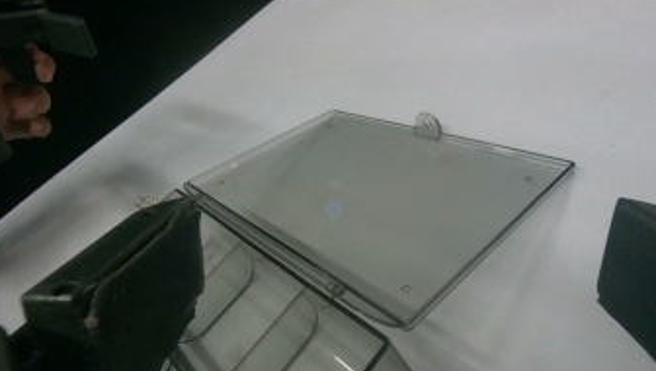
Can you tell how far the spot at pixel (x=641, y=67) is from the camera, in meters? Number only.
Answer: 0.221
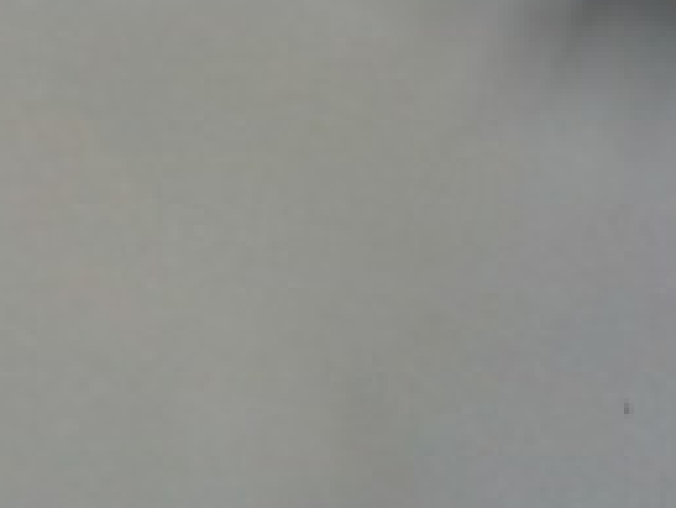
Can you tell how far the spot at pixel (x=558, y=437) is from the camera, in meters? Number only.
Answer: 0.257
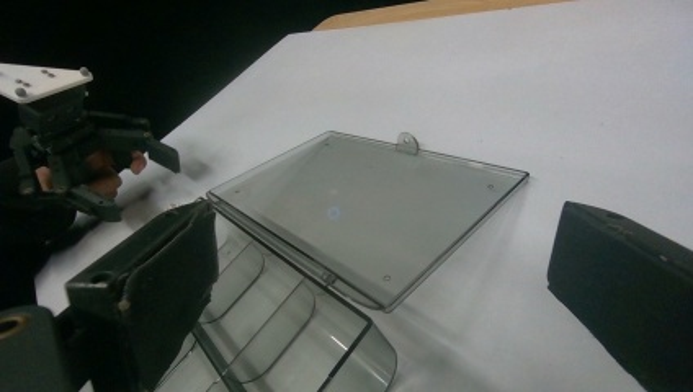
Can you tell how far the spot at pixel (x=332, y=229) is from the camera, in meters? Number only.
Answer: 0.245
